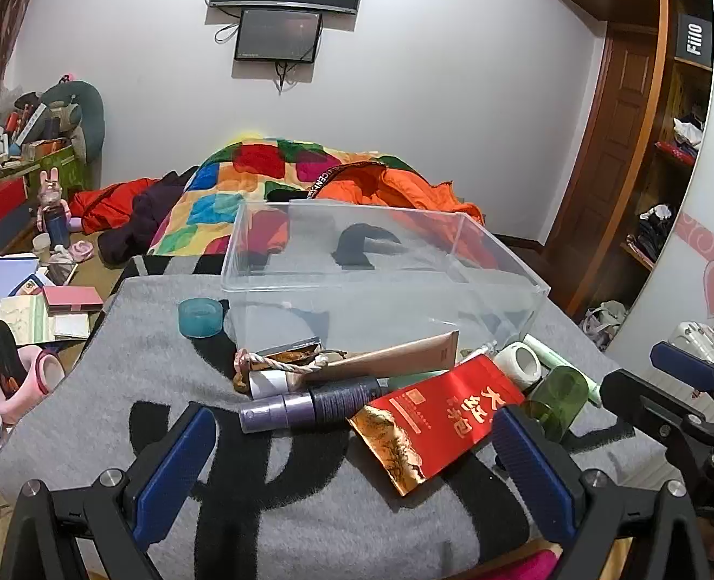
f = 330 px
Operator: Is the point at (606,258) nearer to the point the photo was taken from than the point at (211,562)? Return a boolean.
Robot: false
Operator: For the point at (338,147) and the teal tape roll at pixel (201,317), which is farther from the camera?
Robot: For the point at (338,147) versus the teal tape roll at pixel (201,317), the deeper object is the point at (338,147).
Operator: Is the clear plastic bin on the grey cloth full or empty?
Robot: It looks empty
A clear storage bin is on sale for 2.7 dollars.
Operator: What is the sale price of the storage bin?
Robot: The storage bin is on sale for 2.7 dollars.
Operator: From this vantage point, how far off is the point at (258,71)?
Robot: The z-distance from the camera to the point at (258,71) is 4.6 feet.
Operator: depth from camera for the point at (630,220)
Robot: Seen from the camera, the point at (630,220) lies at a depth of 3.6 feet.
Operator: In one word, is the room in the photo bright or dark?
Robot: Bright
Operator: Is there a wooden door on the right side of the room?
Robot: Yes, there is
